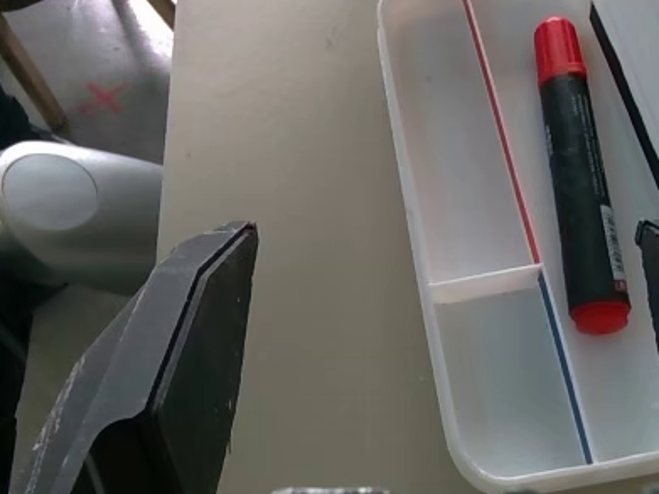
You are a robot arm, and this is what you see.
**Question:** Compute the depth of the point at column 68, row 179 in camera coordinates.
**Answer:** I'd estimate 0.437 m.

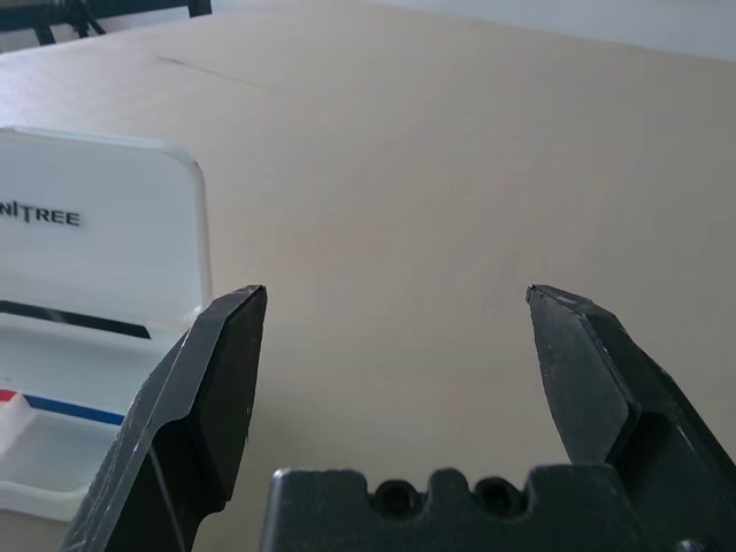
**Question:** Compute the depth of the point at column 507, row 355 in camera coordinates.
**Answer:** I'd estimate 0.235 m.

